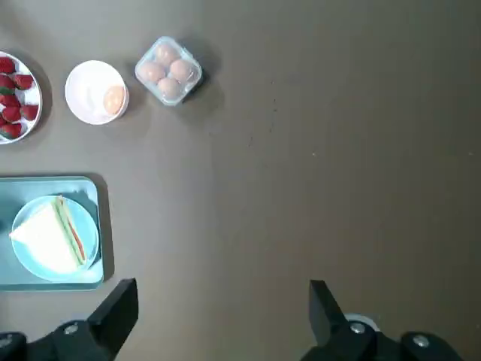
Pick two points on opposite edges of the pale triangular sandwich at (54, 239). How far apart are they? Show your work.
Physical span ≈ 13.7 cm
Endpoints: (33, 213), (77, 267)
Apparent span = √((77 − 33)² + (267 − 213)²) = 70 px
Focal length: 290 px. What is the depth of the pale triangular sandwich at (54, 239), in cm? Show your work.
Depth = focal length × physical span ÷ apparent span = 290 × 13.7 ÷ 70 = 56.8 cm
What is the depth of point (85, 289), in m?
0.63
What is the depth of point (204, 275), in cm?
63.4
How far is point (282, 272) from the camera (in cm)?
62.9
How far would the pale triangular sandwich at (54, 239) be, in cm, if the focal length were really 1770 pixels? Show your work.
Depth = focal length × physical span ÷ apparent span = 1770 × 13.7 ÷ 70 = 346.4 cm
